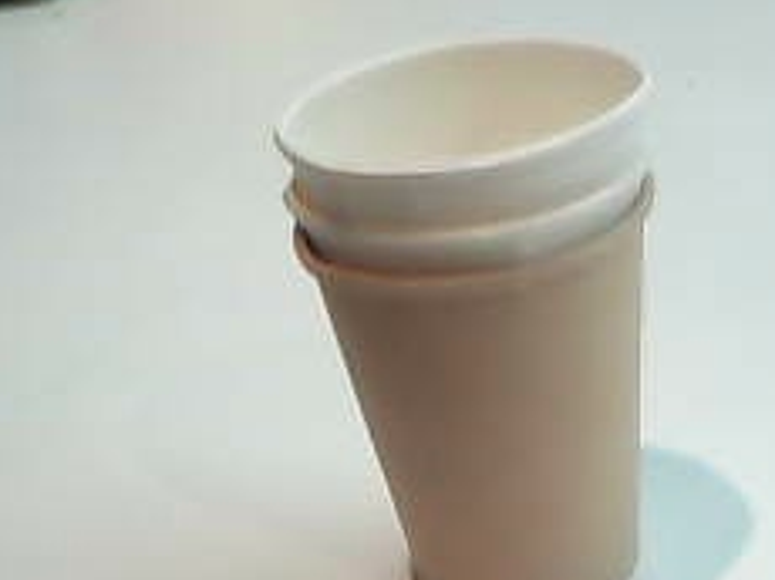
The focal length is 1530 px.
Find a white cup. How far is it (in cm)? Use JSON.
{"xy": [449, 170], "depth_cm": 27.8}
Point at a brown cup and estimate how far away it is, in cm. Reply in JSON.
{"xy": [493, 379], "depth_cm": 30.2}
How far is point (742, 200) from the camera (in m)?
0.520
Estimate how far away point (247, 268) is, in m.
0.535
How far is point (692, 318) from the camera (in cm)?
45.6
